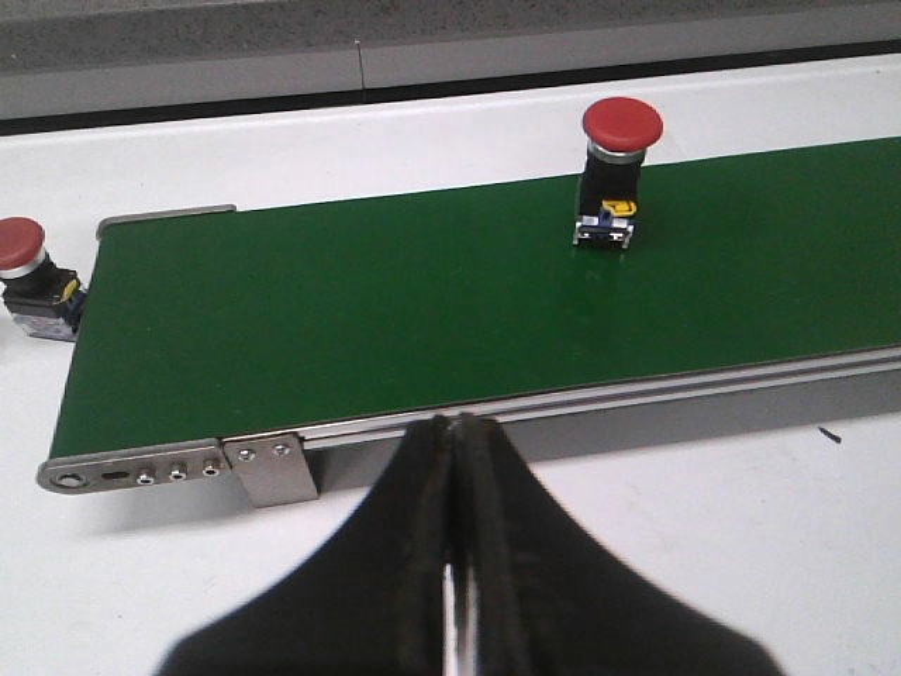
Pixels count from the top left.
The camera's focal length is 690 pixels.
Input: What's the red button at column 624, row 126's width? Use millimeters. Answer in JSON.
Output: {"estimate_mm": 37}
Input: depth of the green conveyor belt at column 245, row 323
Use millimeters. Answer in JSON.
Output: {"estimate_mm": 354}
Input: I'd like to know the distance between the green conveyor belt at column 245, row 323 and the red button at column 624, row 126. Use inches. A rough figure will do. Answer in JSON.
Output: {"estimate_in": 8}
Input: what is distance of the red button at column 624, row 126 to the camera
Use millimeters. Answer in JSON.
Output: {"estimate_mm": 336}
